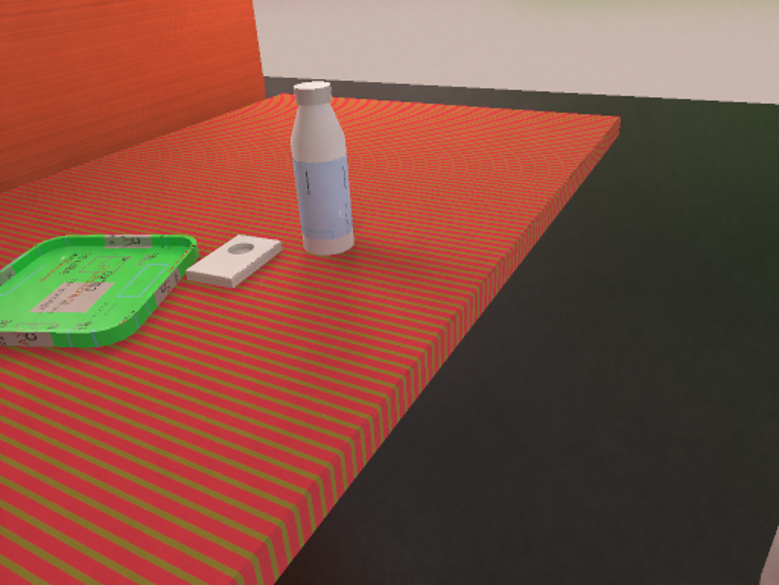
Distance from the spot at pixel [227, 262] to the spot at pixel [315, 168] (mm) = 111 millimeters
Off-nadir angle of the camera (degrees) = 61 degrees
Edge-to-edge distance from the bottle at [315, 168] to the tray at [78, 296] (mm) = 96 millimeters
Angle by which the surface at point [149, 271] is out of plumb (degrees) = 90 degrees
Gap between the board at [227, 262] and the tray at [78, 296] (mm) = 7 millimeters
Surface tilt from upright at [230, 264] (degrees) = 90 degrees
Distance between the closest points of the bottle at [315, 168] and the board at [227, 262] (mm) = 20 millimeters
